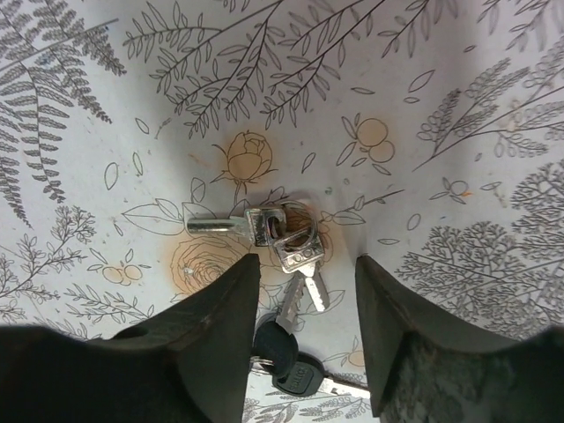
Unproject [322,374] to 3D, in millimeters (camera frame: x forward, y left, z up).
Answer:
(178, -19, -77)

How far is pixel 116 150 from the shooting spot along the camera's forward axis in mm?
147

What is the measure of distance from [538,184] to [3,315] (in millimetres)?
250

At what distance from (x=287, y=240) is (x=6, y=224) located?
0.12 meters

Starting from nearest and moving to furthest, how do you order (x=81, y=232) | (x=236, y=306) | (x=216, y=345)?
(x=216, y=345)
(x=236, y=306)
(x=81, y=232)

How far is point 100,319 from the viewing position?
7.54 inches

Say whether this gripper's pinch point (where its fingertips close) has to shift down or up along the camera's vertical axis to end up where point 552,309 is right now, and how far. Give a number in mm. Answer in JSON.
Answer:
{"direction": "down", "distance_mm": 20}

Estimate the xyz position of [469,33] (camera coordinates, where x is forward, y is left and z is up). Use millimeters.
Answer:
(109, -55, 53)

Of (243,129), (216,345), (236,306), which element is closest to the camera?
(216,345)

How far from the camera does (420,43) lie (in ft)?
0.37

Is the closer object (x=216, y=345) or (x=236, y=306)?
(x=216, y=345)

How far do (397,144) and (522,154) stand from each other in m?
0.04

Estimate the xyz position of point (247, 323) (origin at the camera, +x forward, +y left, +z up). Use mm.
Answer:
(124, 11, -36)

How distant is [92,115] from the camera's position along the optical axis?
0.14 meters

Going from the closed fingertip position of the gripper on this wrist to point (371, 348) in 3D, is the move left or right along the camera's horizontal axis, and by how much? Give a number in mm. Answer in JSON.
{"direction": "right", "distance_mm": 17}

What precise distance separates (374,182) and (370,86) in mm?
33

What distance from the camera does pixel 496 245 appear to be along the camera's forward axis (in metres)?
0.14

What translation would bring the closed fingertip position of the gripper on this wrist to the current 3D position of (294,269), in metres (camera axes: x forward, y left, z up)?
(0.005, 0.005, -0.003)

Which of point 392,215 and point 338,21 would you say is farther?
point 392,215

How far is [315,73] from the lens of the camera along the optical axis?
12.2cm

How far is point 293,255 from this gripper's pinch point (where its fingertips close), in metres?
0.006

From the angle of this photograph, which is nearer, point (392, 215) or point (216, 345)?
point (216, 345)

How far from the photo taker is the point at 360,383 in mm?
183

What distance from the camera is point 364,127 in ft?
0.41

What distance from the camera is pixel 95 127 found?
14.4 centimetres

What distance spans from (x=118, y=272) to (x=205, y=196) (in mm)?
60

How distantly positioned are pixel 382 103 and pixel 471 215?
0.05 meters
